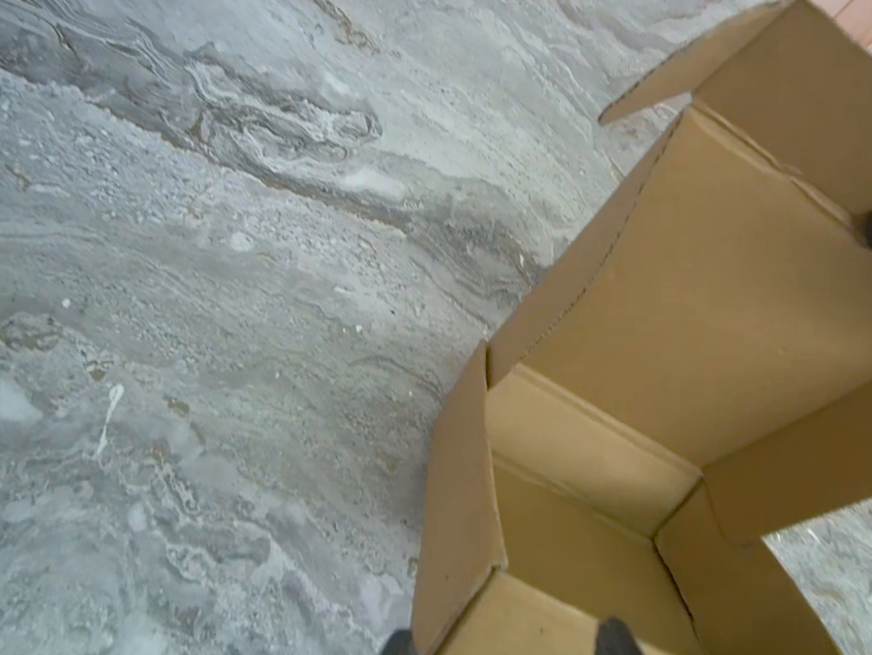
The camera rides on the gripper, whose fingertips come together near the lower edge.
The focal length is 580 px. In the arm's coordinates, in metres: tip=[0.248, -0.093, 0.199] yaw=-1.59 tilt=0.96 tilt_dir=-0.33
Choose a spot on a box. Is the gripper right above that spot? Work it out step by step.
Box: pixel (726, 376)
Where the gripper would land: (336, 619)
Error right in the image ≈ 0.143 m
Error up in the image ≈ 0.092 m
Image right, in the arm's axes = (cos(yaw), sin(yaw)) = (cos(-1.59), sin(-1.59)) = (-0.019, -1.000)
Image up, in the arm's axes = (-sin(yaw), cos(yaw)) = (1.000, -0.019)
Move = error right × image right + error up × image up = 0.143 × (-0.019, -1.000) + 0.092 × (1.000, -0.019) = (0.089, -0.145) m
New position = tip + move = (0.248, -0.093) + (0.089, -0.145) = (0.337, -0.238) m
Distance to move = √(0.089² + (-0.145)²) = 0.170 m
Lined up (within 0.02 m)? 0.170 ≥ 0.02, so no
